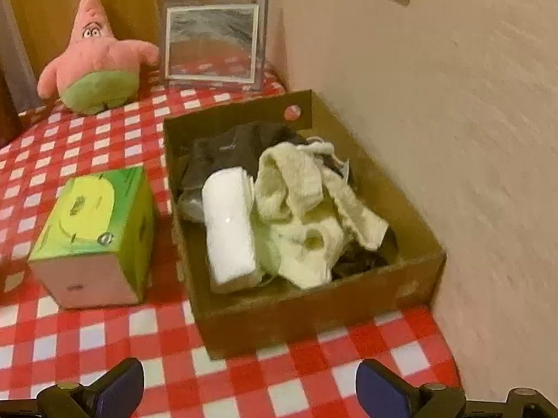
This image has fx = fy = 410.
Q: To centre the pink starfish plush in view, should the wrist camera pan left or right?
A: left
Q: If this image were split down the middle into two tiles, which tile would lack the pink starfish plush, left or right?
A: right
